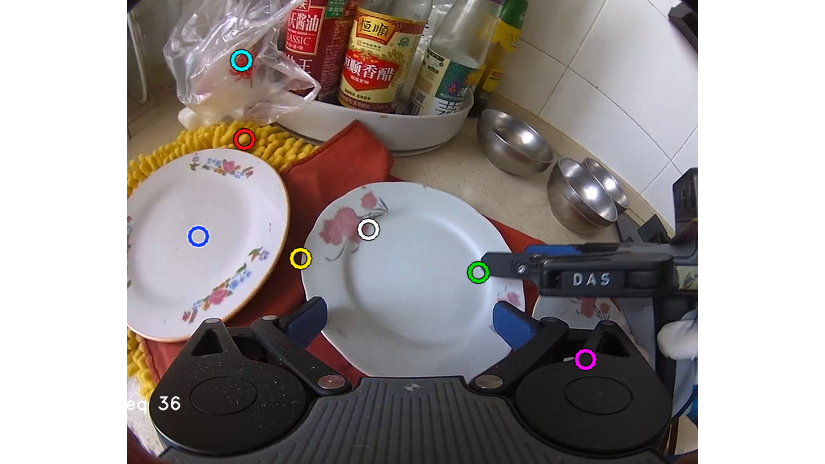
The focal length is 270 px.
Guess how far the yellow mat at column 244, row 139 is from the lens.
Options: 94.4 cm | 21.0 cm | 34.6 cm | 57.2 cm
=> 21.0 cm
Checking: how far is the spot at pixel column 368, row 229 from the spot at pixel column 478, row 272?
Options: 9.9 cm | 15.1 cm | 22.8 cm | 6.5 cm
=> 9.9 cm
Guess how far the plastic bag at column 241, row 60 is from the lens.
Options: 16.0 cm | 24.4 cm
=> 16.0 cm
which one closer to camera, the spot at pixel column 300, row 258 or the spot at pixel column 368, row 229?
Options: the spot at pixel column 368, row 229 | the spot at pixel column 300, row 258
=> the spot at pixel column 300, row 258
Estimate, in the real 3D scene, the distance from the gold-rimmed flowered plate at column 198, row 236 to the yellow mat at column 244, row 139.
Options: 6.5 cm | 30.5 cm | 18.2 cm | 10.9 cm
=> 10.9 cm
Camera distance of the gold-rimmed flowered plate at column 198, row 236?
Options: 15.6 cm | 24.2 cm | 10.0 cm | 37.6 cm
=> 15.6 cm
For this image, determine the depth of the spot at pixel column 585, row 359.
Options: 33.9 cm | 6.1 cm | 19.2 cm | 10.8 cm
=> 6.1 cm
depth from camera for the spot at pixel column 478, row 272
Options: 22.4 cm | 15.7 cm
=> 22.4 cm
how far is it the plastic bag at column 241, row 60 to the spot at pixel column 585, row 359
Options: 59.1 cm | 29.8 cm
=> 29.8 cm
